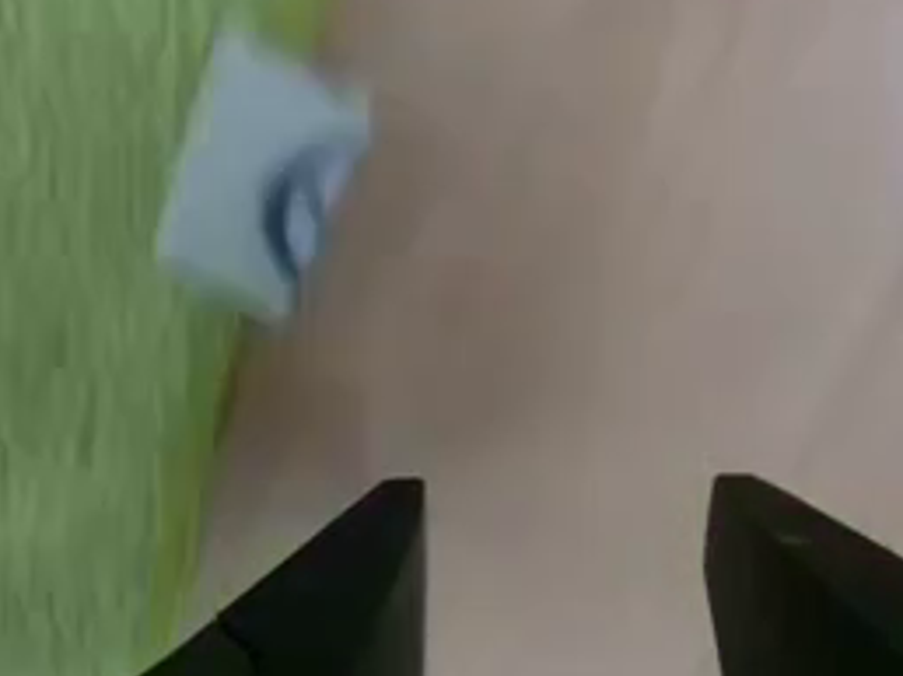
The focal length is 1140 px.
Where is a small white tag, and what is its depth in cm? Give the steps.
Location: (264, 222)
Opposite edges: (200, 291), (302, 65)
Size in pixels = √((302 - 200)² + (291 - 65)²) = 248 px
Physical size ≈ 2.3 cm
Depth = focal length × physical size / size in pixels = 1140 × 2.3 / 248 = 10.6 cm
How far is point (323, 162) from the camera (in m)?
0.106
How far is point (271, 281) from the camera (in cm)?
10.8
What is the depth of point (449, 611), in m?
0.126
